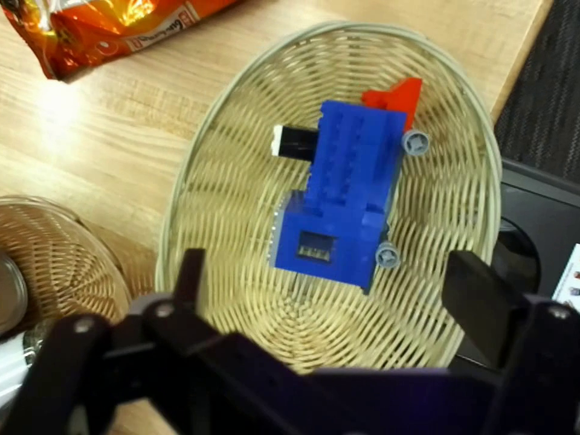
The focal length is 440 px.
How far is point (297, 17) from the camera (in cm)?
27.2
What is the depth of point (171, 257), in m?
0.260
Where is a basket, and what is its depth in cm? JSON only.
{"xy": [324, 327], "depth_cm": 28.4}
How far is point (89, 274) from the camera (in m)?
0.315
